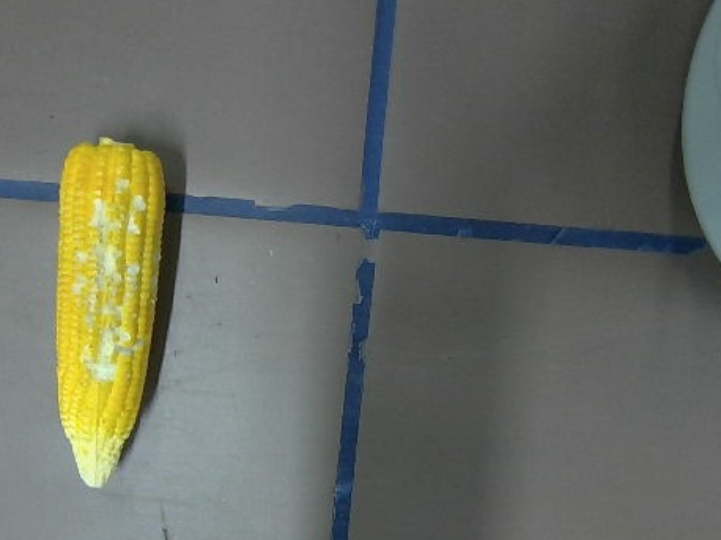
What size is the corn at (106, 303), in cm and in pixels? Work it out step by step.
True size ≈ 18.2 cm
Opposite edges: (96, 487), (115, 141)
Size in pixels = sqrt((115 - 96)^2 + (487 - 141)^2) = 347 px
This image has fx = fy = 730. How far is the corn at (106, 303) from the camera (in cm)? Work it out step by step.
Distance from the camera = focal length * true size / size in pixels = 730 * 18.2 / 347 = 38.3 cm
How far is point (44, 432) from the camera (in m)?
0.419
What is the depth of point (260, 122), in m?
0.385
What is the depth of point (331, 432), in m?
0.417
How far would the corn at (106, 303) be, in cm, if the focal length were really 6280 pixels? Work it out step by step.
Distance from the camera = focal length * true size / size in pixels = 6280 * 18.2 / 347 = 329.4 cm
